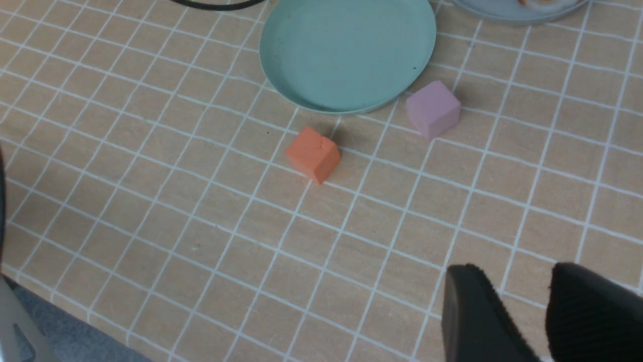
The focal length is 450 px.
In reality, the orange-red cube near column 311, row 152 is 5 cm wide.
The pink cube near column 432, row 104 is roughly 4 cm across.
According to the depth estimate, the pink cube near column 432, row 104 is 42 cm from the camera.
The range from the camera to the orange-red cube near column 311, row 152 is 42 cm.
